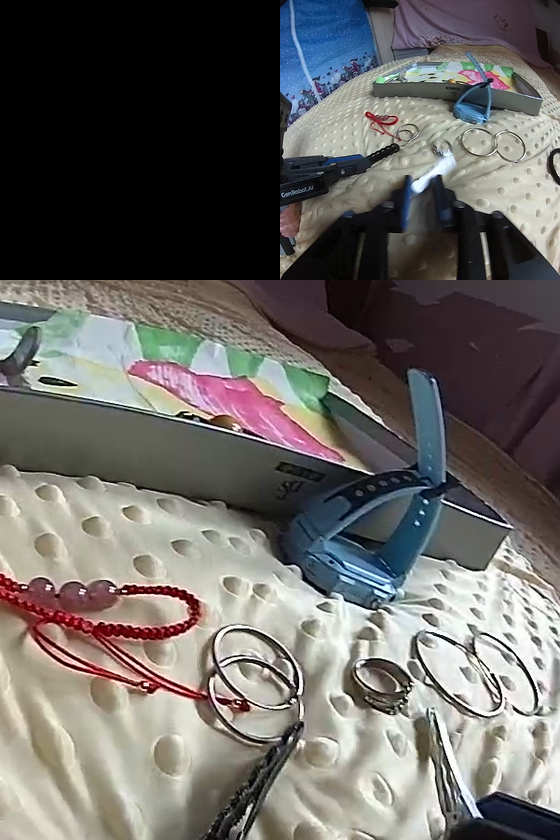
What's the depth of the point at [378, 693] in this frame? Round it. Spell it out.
seven inches
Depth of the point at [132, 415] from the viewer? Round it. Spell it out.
eight inches
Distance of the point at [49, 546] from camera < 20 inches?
yep
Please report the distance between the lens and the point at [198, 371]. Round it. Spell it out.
seventeen inches
